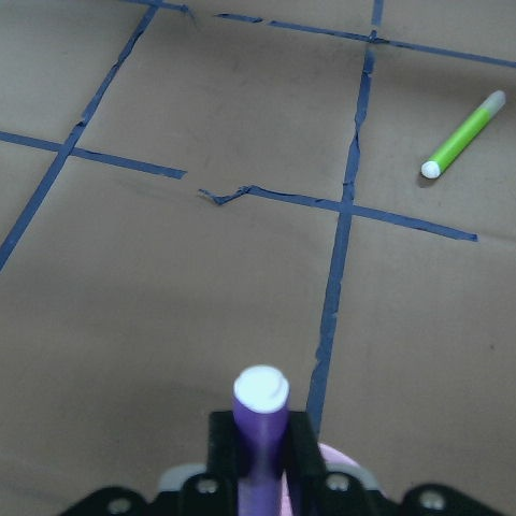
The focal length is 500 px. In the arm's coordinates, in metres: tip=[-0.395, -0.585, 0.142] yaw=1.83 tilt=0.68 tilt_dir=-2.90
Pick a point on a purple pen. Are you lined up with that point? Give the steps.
Purple pen: pixel (261, 387)
Spot straight below the gripper: (263, 438)
Error right in the picture ≈ -0.003 m
Error up in the picture ≈ 0.006 m
Picture right, in the arm's axes = (cos(yaw), sin(yaw)) = (cos(1.83), sin(1.83)) = (-0.256, 0.967)
Picture up, in the arm's axes = (-sin(yaw), cos(yaw)) = (-0.967, -0.256)
Move = error right * picture right + error up * picture up = -0.003 * (-0.256, 0.967) + 0.006 * (-0.967, -0.256) = (-0.005, -0.004) m
Goal = tip + move = (-0.395, -0.585) + (-0.005, -0.004) = (-0.400, -0.589) m
Length of the move = sqrt((-0.005)^2 + (-0.004)^2) = 0.006 m
Lined up (within 0.02 m)? 0.006 < 0.02, so yes
